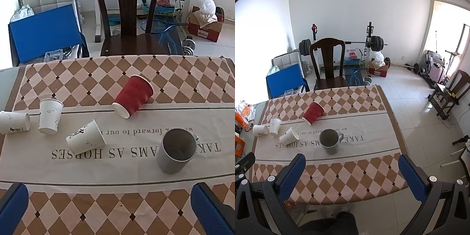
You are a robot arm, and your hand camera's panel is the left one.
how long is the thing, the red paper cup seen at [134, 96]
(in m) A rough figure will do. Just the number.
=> 0.13
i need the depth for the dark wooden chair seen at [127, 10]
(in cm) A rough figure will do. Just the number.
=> 118
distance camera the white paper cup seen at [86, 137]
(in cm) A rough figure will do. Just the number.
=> 49
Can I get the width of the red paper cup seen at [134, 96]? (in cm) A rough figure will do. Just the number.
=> 8
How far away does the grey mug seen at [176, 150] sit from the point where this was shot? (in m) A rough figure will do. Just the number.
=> 0.48
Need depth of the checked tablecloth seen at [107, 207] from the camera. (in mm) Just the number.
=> 458
